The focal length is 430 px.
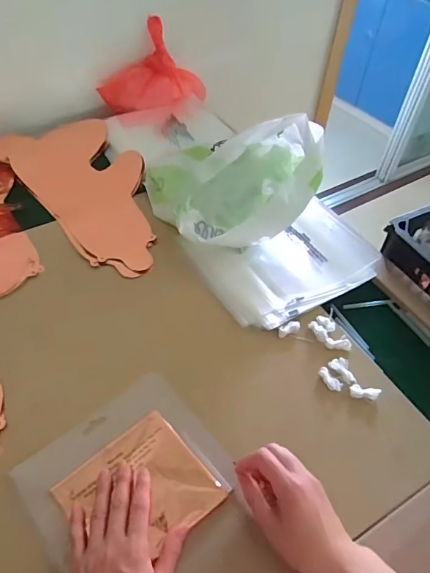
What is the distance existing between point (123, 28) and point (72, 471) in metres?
0.872

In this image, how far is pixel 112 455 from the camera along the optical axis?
47.7 cm

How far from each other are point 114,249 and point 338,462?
0.425 meters

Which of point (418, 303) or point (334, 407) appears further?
point (418, 303)

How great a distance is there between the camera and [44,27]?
0.782m

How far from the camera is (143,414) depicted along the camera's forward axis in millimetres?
508

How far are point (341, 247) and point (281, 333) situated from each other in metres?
0.194

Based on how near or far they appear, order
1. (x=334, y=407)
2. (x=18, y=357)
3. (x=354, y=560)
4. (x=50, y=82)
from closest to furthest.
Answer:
1. (x=354, y=560)
2. (x=334, y=407)
3. (x=18, y=357)
4. (x=50, y=82)

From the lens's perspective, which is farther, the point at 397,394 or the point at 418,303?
the point at 418,303

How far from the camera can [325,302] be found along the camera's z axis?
2.061ft

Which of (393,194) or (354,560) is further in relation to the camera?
(393,194)

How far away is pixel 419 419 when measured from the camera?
538 millimetres

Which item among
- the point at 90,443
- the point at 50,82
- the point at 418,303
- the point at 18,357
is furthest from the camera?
the point at 50,82

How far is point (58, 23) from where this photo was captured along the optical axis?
792 mm

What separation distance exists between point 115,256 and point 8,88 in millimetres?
434

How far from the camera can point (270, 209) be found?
0.647 m

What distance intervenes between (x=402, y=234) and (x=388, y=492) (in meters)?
0.374

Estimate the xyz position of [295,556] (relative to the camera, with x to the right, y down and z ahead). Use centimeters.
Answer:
(7.1, 24.0, 40.4)

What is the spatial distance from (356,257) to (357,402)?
234mm

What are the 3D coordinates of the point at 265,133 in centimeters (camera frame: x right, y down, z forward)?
(7.3, -22.5, 62.9)

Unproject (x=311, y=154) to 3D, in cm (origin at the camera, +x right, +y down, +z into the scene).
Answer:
(14.7, -20.4, 66.8)

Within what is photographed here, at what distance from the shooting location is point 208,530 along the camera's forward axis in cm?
45.1

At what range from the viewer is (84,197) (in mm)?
768
